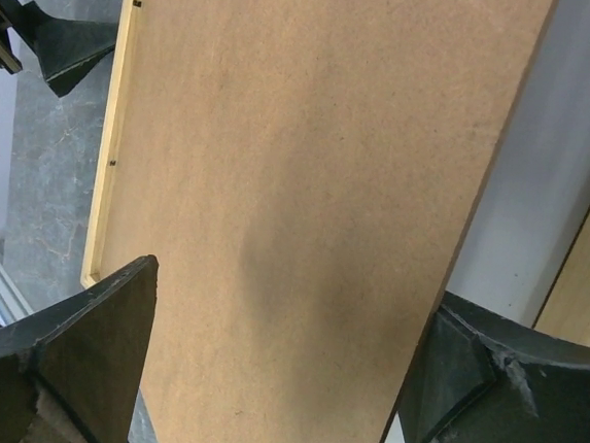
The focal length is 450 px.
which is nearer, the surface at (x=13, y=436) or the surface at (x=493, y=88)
The surface at (x=13, y=436)
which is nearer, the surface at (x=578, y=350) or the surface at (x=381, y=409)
The surface at (x=578, y=350)
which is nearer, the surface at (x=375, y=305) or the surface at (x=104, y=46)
The surface at (x=375, y=305)
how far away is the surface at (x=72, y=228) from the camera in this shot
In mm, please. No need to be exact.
423 mm
